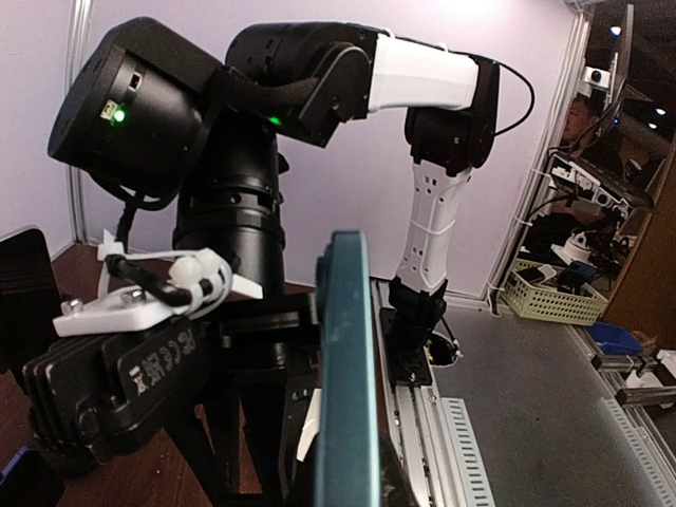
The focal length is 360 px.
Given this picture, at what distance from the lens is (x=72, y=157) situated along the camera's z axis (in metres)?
0.105

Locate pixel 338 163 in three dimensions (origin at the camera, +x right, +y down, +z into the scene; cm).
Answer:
(-1.8, -19.7, 67.7)

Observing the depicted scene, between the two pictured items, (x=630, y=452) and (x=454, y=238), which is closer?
(x=630, y=452)

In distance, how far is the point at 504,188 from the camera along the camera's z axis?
0.692 m

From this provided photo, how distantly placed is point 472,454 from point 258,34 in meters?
0.516

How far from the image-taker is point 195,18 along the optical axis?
20.96 inches

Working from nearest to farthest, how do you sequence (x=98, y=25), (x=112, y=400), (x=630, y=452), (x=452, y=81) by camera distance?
1. (x=112, y=400)
2. (x=452, y=81)
3. (x=630, y=452)
4. (x=98, y=25)

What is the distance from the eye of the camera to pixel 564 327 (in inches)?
30.29

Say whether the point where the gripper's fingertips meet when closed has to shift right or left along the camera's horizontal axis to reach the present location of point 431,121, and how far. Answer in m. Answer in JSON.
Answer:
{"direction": "right", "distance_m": 0.091}

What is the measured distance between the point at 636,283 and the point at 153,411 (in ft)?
10.737

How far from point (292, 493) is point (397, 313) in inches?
20.57

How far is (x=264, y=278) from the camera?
0.161 metres

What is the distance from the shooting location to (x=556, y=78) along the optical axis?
0.580 m

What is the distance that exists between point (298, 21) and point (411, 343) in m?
0.611

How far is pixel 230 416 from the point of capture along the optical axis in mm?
162

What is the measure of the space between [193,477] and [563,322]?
33.60 inches

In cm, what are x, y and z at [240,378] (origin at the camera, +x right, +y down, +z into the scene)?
(-4.2, 4.5, 13.1)

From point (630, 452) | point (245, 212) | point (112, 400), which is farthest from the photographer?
point (630, 452)

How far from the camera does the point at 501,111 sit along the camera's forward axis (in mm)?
616

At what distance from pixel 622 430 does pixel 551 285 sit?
0.482 metres

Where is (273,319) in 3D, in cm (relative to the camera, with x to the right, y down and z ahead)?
(-2.9, 2.2, 13.7)

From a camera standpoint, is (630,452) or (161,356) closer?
(161,356)

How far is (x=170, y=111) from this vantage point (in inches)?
4.92

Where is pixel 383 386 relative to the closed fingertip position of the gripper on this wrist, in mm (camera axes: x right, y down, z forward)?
(54, 133, 427)

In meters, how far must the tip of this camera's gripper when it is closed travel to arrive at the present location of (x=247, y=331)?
0.065

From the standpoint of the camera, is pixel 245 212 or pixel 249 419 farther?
pixel 245 212

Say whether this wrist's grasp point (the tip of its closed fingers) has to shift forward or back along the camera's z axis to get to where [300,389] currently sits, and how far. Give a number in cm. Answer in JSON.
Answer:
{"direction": "forward", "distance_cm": 5.6}
